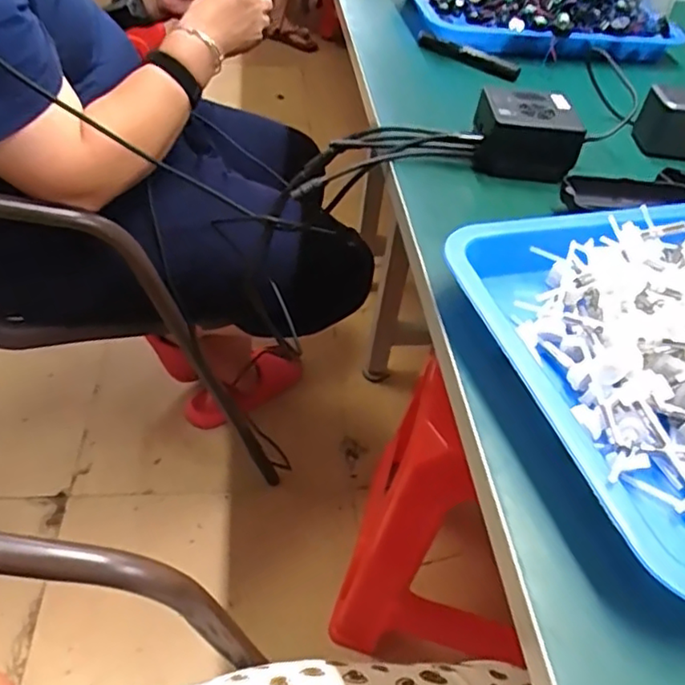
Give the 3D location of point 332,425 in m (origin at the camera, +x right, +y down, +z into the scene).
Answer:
(-0.021, 0.173, 1.287)

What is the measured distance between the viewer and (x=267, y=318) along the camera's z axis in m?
0.884

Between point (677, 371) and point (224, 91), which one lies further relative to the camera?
point (224, 91)

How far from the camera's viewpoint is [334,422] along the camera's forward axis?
50.88 inches

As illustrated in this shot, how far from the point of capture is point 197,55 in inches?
28.37

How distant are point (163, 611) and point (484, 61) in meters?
0.946

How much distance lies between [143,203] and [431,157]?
414 millimetres

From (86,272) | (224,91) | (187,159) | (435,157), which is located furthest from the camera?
(224,91)

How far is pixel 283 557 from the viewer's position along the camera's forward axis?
105.6 cm

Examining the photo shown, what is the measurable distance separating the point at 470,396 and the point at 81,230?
21.34 inches

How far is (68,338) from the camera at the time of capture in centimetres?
86.0

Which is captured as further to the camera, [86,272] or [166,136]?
[86,272]

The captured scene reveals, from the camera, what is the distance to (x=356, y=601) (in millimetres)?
893

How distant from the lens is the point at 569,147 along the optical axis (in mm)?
513

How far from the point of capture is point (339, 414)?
1304mm

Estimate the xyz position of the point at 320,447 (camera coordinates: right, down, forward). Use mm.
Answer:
(-45, 211, 1251)

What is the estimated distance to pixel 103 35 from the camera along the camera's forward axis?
28.86 inches

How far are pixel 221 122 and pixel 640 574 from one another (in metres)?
1.021

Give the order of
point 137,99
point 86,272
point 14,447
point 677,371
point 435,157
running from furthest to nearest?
point 14,447 > point 86,272 > point 137,99 > point 435,157 > point 677,371

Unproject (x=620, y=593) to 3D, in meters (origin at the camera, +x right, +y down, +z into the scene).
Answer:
(0.123, 0.111, 0.273)

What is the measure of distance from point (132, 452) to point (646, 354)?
1052 mm

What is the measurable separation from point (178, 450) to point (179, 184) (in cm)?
62.9

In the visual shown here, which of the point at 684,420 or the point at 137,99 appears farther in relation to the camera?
the point at 137,99
